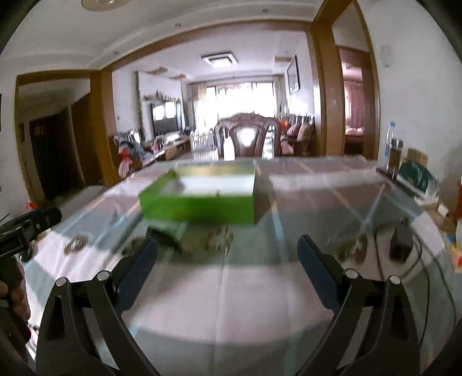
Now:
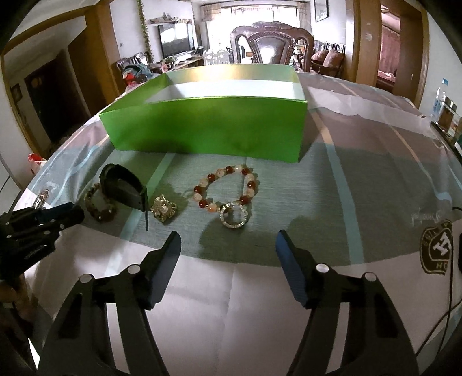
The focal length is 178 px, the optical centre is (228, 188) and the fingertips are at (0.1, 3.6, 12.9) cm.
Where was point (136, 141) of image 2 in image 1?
[159, 215]
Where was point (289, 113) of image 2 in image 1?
[245, 201]
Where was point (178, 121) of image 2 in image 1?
[185, 207]
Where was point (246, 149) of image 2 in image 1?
[226, 219]
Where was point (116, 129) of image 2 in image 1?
[146, 207]
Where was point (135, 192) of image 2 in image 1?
[170, 243]
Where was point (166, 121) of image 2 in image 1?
[178, 206]
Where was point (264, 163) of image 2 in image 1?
[237, 226]
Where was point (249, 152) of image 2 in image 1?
[228, 221]
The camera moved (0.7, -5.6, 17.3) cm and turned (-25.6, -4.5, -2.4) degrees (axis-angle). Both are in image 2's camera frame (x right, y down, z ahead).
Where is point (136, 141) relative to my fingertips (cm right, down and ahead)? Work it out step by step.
In image 1: (159, 215)
Lens distortion: too large to triangulate
Depth: about 21.9 cm
Right of the camera: about -12.9 cm
Down from the camera: about -6.6 cm
From the fingertips = (right, down, depth) - fingertips = (-12.9, -6.6, 21.9) - (0.1, 3.6, 12.9) = (-13.0, -10.2, 9.0) cm
Between the fingers? no
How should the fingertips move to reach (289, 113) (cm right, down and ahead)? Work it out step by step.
In image 1: (245, 201)
Lens distortion: too large to triangulate
Depth: about 14.3 cm
Right of the camera: about 5.4 cm
Down from the camera: about -6.7 cm
From the fingertips = (right, down, depth) - fingertips = (5.4, -6.7, 14.3) - (0.1, 3.6, 12.9) = (5.3, -10.3, 1.4) cm
Between the fingers? no
